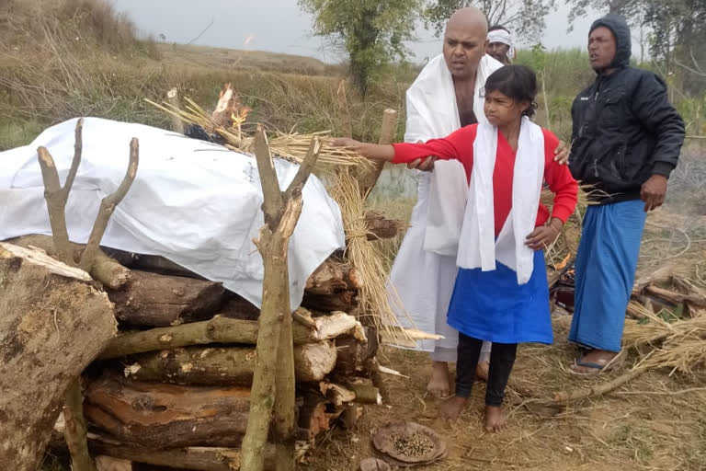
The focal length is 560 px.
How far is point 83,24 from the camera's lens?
46.9ft

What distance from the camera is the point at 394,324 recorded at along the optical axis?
254cm

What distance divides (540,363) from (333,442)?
68.0 inches

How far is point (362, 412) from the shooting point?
3.07 m

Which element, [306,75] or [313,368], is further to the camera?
[306,75]

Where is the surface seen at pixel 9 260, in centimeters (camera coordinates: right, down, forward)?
(-106, 8, 171)

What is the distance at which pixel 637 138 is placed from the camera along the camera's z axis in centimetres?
336

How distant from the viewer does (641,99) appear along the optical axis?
3.26 metres

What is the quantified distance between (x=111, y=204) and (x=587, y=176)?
281cm

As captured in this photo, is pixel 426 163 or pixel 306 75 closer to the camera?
pixel 426 163

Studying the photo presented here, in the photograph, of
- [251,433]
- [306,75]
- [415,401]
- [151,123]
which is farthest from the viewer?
[306,75]

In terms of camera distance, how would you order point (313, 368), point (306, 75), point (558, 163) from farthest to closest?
point (306, 75), point (558, 163), point (313, 368)

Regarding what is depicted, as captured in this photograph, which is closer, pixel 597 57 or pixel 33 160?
pixel 33 160

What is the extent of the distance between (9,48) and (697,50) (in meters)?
13.5

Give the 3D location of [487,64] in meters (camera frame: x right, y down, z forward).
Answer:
(0.74, -0.94, 3.06)

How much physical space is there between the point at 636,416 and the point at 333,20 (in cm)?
1588

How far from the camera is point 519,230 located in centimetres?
260

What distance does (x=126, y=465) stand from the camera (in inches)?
90.2

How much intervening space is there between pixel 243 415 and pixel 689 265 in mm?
4954

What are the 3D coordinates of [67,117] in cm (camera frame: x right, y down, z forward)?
(-369, -153, 721)

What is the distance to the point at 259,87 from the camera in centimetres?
1080

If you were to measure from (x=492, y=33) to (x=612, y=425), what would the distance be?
8.65ft

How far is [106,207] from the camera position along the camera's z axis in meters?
2.01
